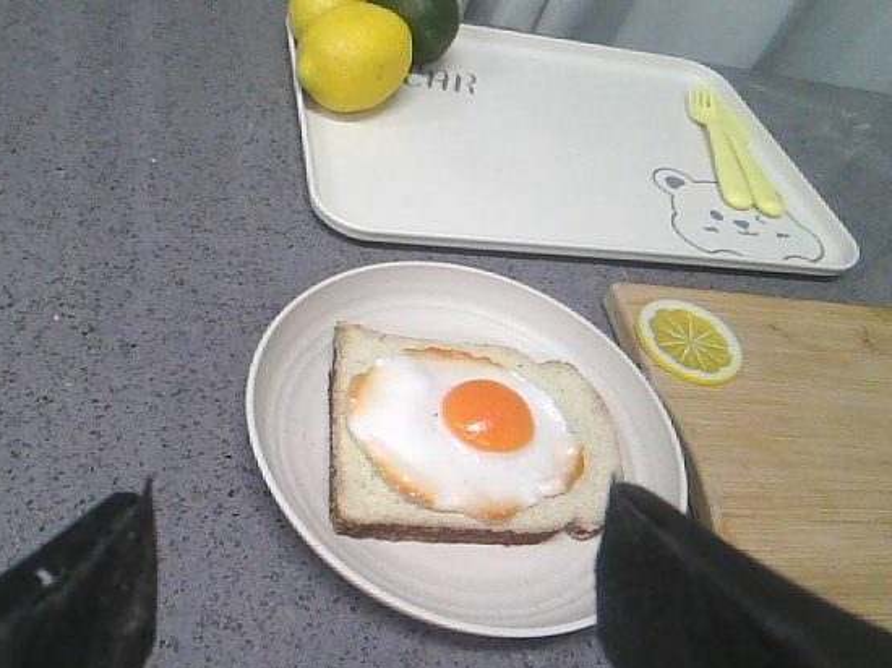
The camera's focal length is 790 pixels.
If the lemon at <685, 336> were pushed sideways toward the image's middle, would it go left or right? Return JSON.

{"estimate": "left"}

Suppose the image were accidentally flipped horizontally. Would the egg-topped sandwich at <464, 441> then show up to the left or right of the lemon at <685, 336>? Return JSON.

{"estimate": "right"}

